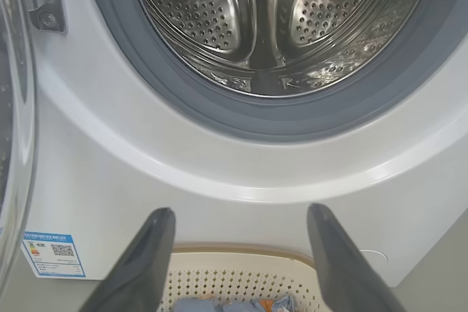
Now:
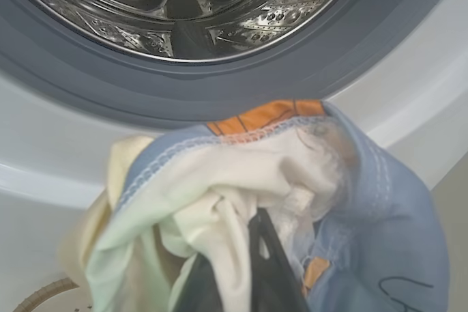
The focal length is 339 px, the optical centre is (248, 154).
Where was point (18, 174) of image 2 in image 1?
[148, 158]
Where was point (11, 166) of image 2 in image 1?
[145, 153]
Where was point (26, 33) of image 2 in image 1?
[174, 69]
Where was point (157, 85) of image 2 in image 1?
[243, 108]
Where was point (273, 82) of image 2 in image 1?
[323, 111]
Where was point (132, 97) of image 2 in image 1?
[227, 114]
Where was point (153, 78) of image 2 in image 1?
[240, 103]
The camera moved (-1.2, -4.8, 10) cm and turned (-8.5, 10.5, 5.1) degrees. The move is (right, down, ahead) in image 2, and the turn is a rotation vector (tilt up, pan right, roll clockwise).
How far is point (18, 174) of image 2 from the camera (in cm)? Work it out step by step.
In image 1: (148, 158)
Lens distortion: small
Without the rotation = (148, 158) rotated by (8.5, -10.5, -5.1) degrees = (73, 118)
Parallax in y = 118 - 174 = -56 px
Pixels from centre = 118 - 154 = -36 px
Depth = (focal length * move down - pixels from centre * move ahead) / parallax = (339 * (-4.8) - (-36) * 10) / (-56) = (-1627.2 - (-360)) / (-56) = -1267.2 / (-56) = 22.6 cm
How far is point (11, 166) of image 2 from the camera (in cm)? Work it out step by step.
In image 1: (145, 153)
Lens distortion: small
Without the rotation = (145, 153) rotated by (8.5, -10.5, -5.1) degrees = (69, 113)
Parallax in x = 69 - 11 = 58 px
Pixels from centre = 69 - 248 = -179 px
Depth = (focal length * move right - pixels from centre * move ahead) / parallax = (339 * (-1.2) - (-179) * 10) / 58 = (-406.8 - (-1790)) / 58 = 1383.2 / 58 = 23.8 cm
